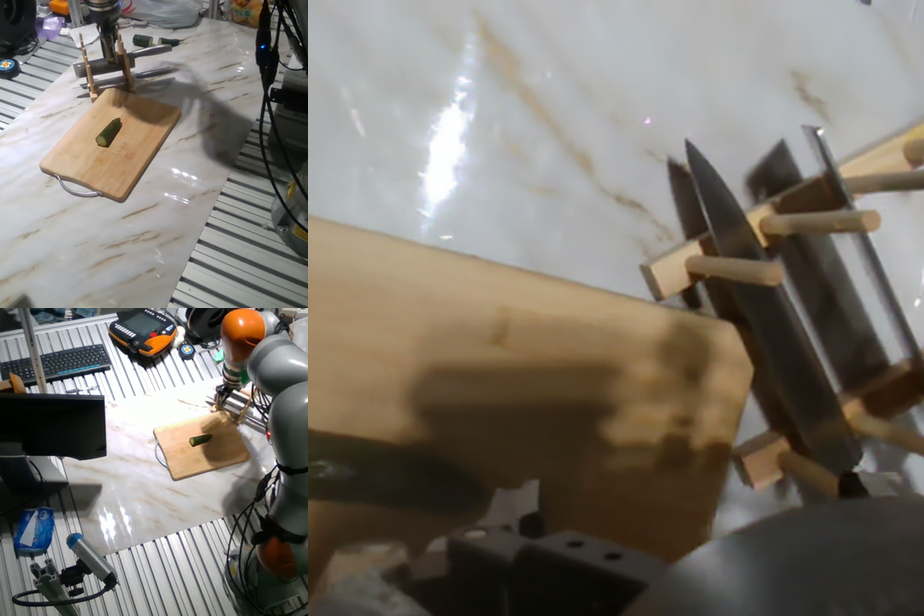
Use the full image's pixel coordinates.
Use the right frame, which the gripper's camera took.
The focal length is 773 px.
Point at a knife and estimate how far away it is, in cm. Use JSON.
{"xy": [765, 317], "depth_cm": 37.6}
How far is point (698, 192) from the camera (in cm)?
36.3
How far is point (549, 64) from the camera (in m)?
0.388
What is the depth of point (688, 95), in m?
0.399
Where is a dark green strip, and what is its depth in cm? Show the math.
Pixel: (378, 471)
Opposite edges: (383, 506), (389, 443)
Size in pixels = √((389 − 383)² + (506 − 443)²) = 63 px
Real size ≈ 2.9 cm
Depth = focal length × real size ÷ size in pixels = 773 × 2.9 ÷ 63 = 35.6 cm
